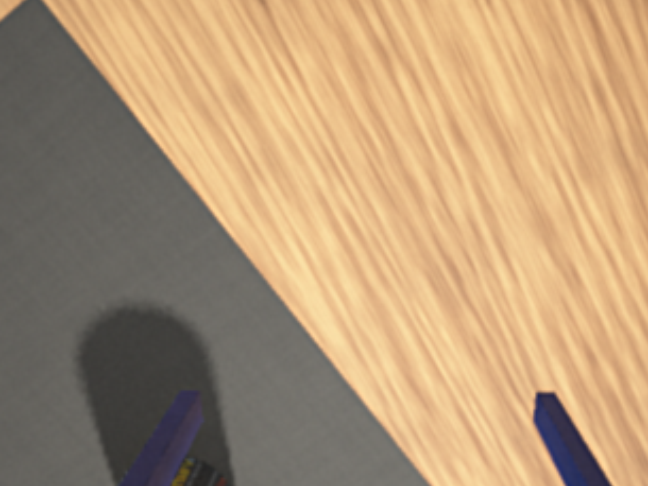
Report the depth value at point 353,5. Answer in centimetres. Around 26.8 centimetres.
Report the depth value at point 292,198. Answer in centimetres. Around 29.2 centimetres.
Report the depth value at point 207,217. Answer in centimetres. Around 29.9 centimetres.
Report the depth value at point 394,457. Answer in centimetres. Around 32.2 centimetres.
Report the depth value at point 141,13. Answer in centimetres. Around 27.9 centimetres.
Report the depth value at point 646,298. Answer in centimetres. Around 28.6 centimetres.
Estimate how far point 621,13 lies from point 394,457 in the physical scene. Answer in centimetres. Around 24.3 centimetres.
